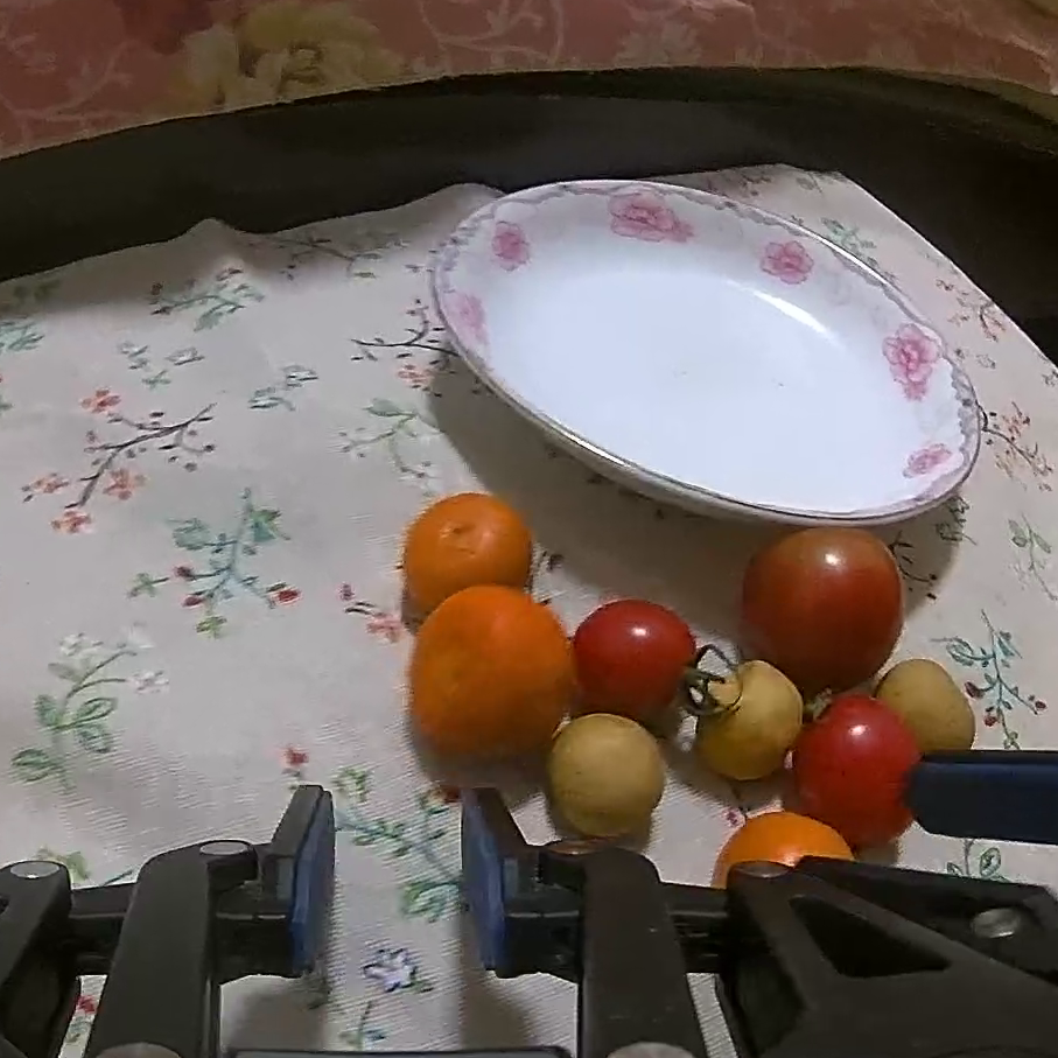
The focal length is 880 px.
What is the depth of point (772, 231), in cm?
30.3
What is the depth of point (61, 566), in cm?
21.8
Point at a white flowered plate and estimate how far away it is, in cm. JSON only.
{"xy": [684, 337], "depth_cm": 28.4}
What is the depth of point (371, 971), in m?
0.163
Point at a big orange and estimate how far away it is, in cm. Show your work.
Position in the image: (490, 668)
Opposite edges: (491, 586), (491, 756)
Apparent size = 756 − 586 = 170 px
Physical size ≈ 3.5 cm
Distance from the camera = focal length × physical size ÷ apparent size = 880 × 3.5 ÷ 170 = 18.1 cm
